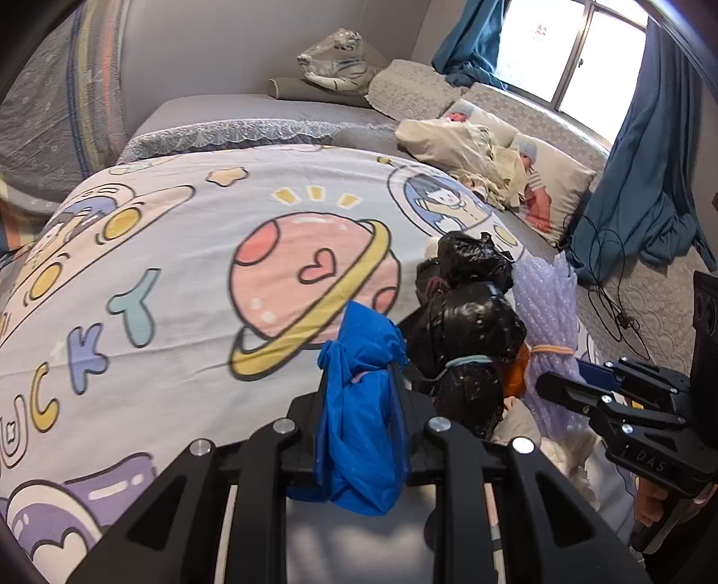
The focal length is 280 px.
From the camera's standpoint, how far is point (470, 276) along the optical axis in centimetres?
16.5

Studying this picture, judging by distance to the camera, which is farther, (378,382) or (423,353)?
(423,353)

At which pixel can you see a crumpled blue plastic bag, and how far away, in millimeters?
(359, 404), 96 millimeters

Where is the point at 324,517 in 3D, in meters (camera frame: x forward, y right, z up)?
(0.111, -0.018, -0.109)

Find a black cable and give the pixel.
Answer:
(610, 288)

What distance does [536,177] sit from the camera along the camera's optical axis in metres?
0.810

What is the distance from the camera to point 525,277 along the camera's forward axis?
16.9 centimetres

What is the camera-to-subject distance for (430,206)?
0.352m

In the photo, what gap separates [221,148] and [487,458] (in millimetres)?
1225

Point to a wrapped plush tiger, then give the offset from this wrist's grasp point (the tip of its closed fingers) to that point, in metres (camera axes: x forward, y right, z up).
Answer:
(341,68), offset (1.265, -0.126, 1.687)

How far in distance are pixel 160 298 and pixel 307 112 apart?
1405mm

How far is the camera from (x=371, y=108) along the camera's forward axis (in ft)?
5.422

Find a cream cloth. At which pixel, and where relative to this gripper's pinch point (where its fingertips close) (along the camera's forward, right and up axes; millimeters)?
(466, 153), offset (689, 378, 573)

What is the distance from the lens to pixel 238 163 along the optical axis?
0.311 m

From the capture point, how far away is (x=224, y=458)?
0.221ft

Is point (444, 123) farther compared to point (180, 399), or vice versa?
point (444, 123)

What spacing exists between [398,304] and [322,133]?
1151 millimetres

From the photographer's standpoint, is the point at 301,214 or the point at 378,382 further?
the point at 301,214

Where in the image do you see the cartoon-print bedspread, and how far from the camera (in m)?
(179, 269), 0.185 m

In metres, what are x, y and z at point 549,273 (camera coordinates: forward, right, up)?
(0.162, 0.134, 0.023)

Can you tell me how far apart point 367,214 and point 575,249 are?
90.4cm

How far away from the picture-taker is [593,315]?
58.7 cm
